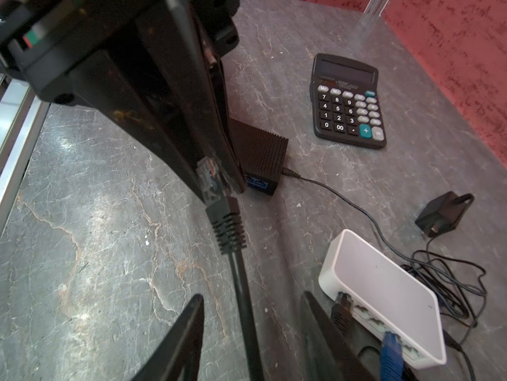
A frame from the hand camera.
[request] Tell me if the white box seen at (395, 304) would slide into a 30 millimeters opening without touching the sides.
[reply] nope
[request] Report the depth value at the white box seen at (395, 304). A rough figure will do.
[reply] ~19 centimeters
